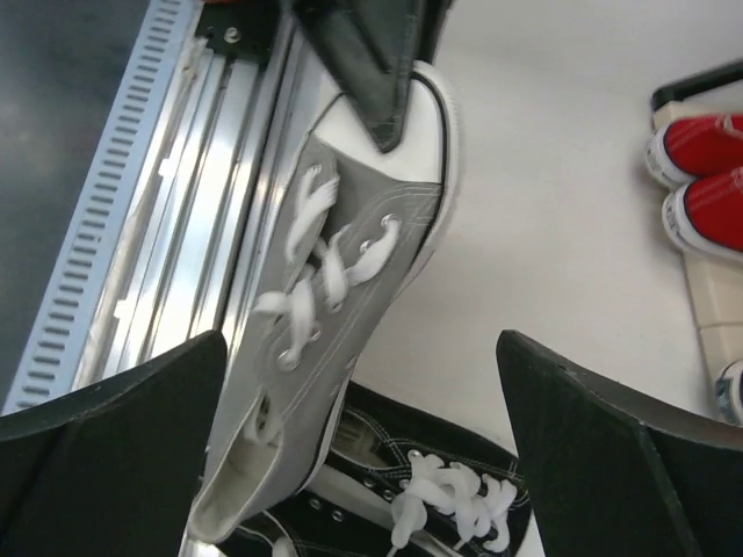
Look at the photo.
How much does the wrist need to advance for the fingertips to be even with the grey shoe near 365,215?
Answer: 3.3 inches
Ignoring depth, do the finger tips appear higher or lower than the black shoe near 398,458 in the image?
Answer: higher
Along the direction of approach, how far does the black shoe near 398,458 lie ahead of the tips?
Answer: 0.7 inches
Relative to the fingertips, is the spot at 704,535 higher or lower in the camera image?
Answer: lower
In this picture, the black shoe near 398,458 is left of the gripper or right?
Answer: right
